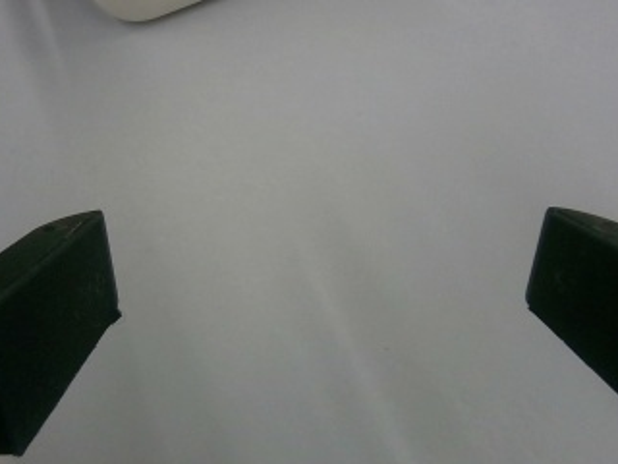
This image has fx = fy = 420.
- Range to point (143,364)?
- 7.7 inches.
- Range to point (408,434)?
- 7.4 inches.
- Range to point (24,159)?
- 9.4 inches.
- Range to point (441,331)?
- 8.1 inches.
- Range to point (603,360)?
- 2.8 inches.
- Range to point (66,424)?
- 7.3 inches.
